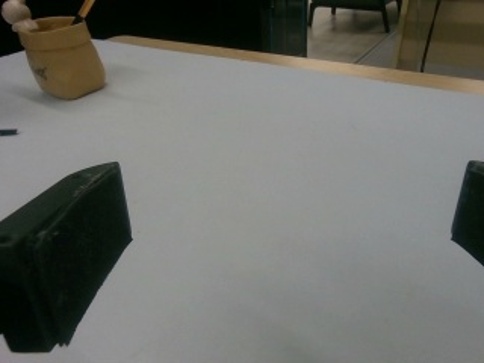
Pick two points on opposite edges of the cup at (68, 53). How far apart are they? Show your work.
Real size ≈ 7.2 cm
Edge pixels: (32, 69), (91, 44)
Size in the image = √((91 - 32)² + (69 - 44)²) = 64 px
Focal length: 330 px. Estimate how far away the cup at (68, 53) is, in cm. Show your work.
Depth = focal length × real size / size in the image = 330 × 7.2 / 64 = 37.1 cm
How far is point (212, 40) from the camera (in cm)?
146.9
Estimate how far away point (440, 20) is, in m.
1.300
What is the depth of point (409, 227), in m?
0.200
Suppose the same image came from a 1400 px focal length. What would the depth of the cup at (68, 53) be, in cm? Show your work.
Depth = focal length × real size / size in the image = 1400 × 7.2 / 64 = 157.5 cm
